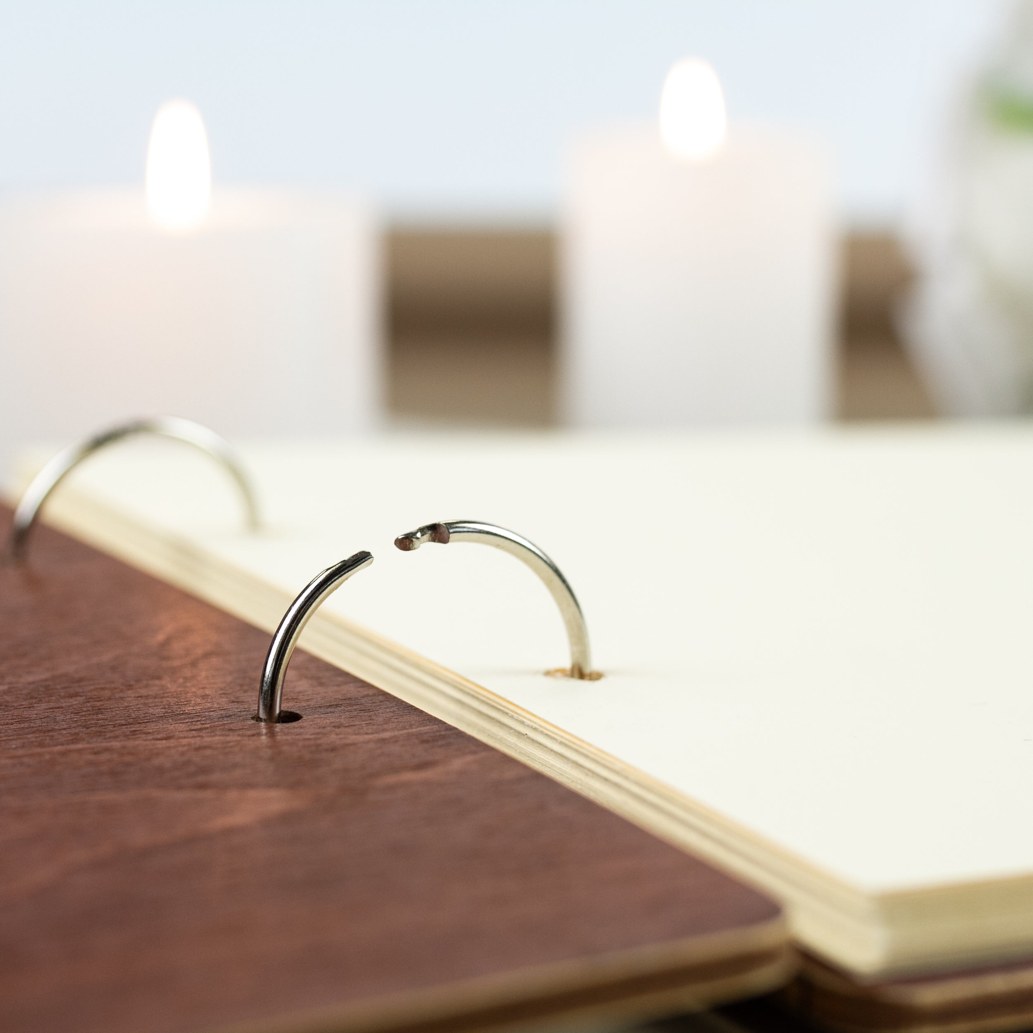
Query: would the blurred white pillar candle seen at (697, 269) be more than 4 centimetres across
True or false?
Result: true
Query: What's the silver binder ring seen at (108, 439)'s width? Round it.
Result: approximately 3 centimetres
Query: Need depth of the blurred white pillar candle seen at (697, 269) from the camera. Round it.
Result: approximately 56 centimetres
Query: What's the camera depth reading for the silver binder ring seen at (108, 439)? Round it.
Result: approximately 34 centimetres
